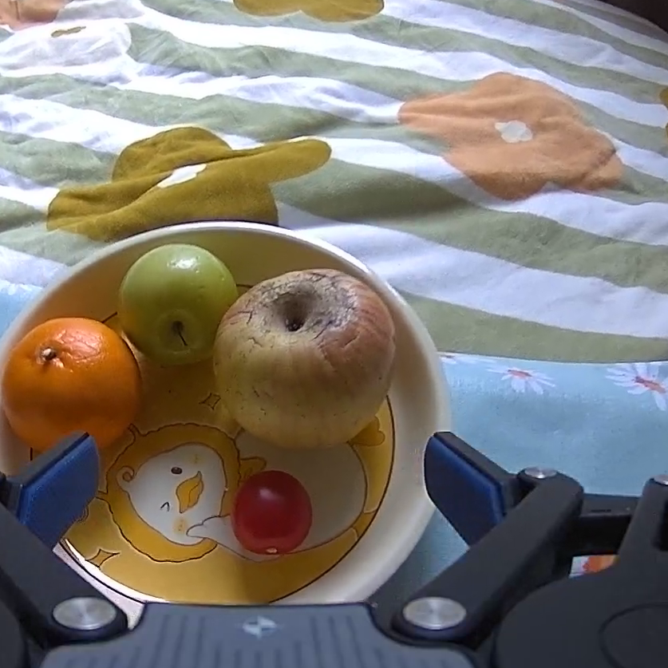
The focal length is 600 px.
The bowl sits 25.0 centimeters from the camera.
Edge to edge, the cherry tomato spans 3.0 centimeters.
